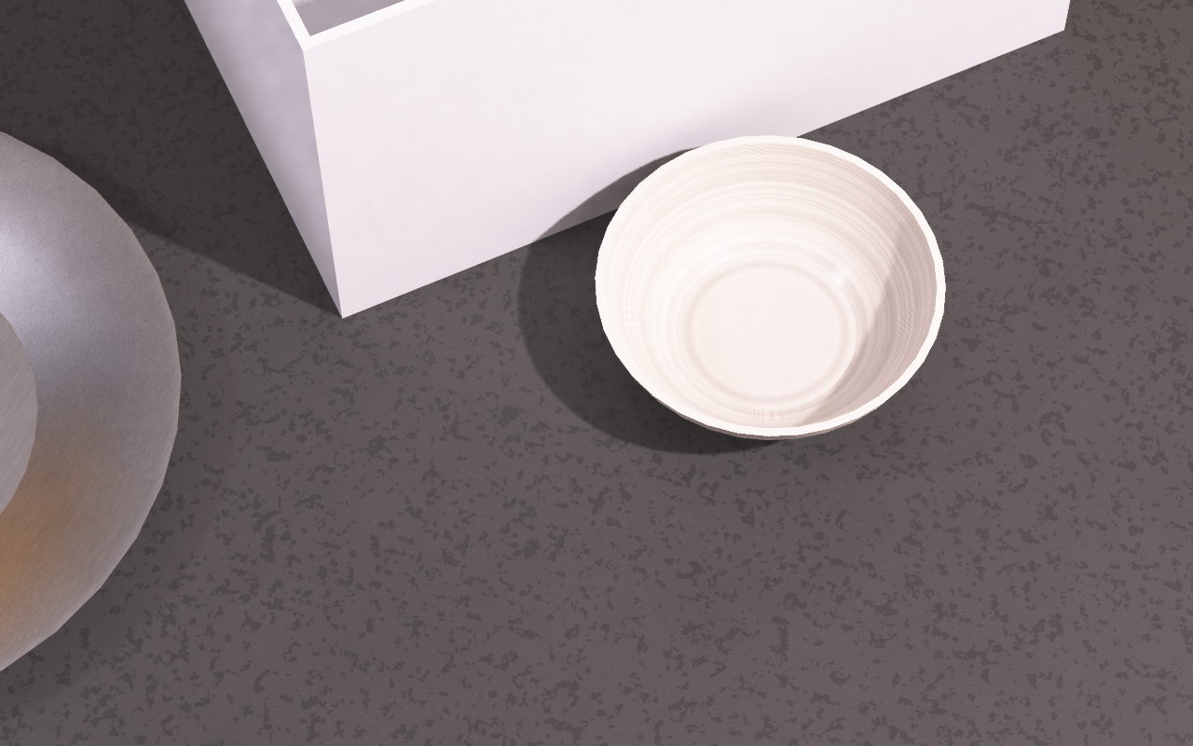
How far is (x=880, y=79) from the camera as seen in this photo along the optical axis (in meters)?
1.247

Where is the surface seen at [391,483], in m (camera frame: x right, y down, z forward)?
(-0.073, 0.039, 1.184)

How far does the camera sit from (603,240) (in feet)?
3.893

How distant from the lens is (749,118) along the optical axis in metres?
1.228

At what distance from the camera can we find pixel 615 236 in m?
1.189

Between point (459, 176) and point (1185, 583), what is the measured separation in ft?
0.953

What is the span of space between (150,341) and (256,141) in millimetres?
100

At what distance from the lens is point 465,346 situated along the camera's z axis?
1.211 m

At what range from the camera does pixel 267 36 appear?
1.128 meters

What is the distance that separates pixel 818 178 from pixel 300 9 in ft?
0.713

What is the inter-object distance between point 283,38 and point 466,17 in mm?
61

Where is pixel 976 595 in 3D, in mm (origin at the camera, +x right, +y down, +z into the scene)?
(132, 77, 1160)

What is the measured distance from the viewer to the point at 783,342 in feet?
3.956

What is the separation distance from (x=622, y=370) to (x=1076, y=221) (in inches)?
7.07

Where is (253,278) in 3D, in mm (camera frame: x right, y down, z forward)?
(-126, -35, 1226)

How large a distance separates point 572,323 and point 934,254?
0.442 feet

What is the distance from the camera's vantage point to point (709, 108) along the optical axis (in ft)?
3.968

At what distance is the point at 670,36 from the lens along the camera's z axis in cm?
115.8
